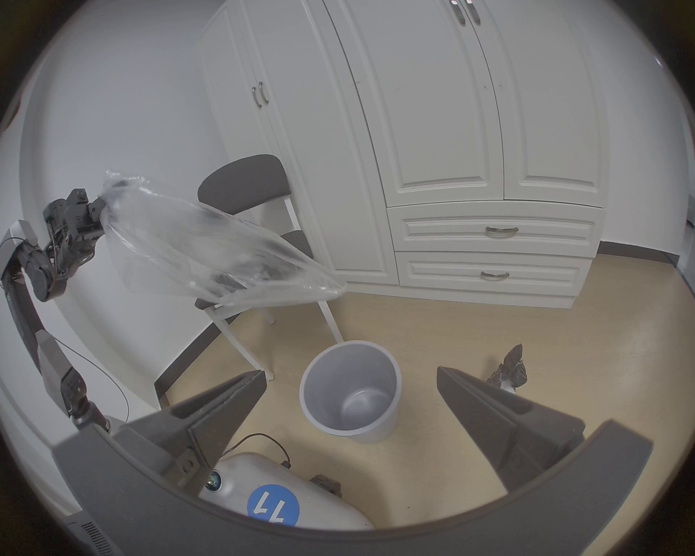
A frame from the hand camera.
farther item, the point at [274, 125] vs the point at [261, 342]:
the point at [261, 342]
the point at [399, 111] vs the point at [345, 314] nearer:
the point at [399, 111]
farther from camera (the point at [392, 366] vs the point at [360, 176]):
the point at [360, 176]
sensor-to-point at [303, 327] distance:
91 centimeters
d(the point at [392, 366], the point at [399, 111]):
70 centimeters
